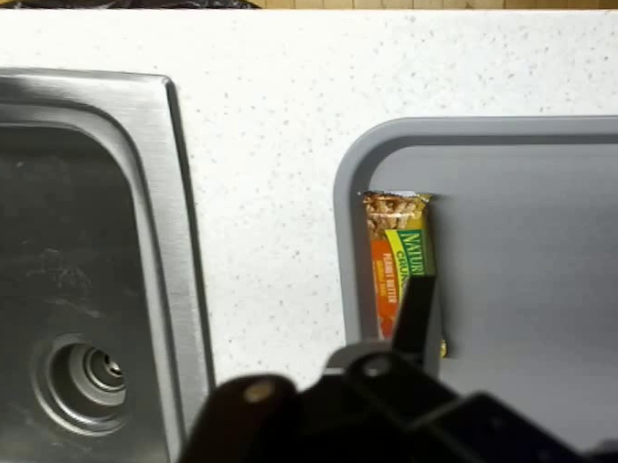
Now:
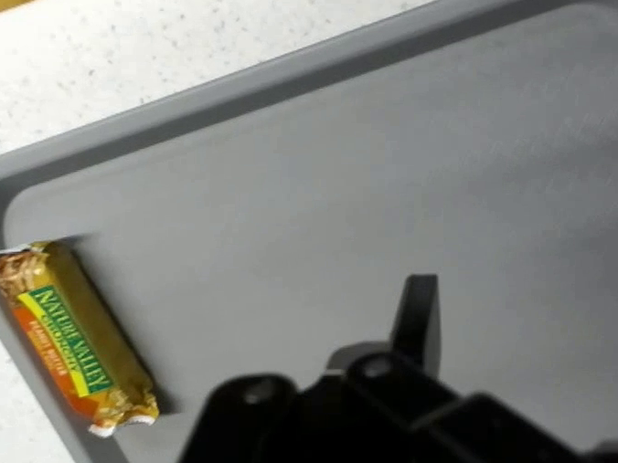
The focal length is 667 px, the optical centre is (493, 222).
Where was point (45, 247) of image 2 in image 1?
[428, 198]
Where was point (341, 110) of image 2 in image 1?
out of view
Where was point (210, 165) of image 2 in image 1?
[575, 173]
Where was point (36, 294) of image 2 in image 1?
[403, 233]
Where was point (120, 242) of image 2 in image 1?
[469, 209]
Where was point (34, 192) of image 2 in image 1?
[412, 151]
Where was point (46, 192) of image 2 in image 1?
[427, 153]
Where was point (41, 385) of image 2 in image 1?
[354, 305]
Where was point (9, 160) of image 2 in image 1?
[422, 123]
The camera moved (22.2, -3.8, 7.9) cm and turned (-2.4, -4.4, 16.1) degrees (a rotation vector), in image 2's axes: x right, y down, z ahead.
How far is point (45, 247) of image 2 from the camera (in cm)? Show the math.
Match in image 1: (428, 198)
Lens distortion: small
With the camera's turn undone = (428, 198) rotated by (2.4, 4.4, -16.1) degrees = (471, 182)
Disparity in x = 471 - 45 = 426 px
Pixels from centre = 471 - 493 = -22 px
Depth = (focal length × move right - pixels from centre × move ahead) / disparity = (667 × 22.2 - (-22) × 7.9) / 426 = (14807.4 - (-173.8)) / 426 = 14981.2 / 426 = 35.2 cm
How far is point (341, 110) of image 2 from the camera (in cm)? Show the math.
Match in image 1: out of view, so can't triangulate
Estimated depth ≈ 33.3 cm
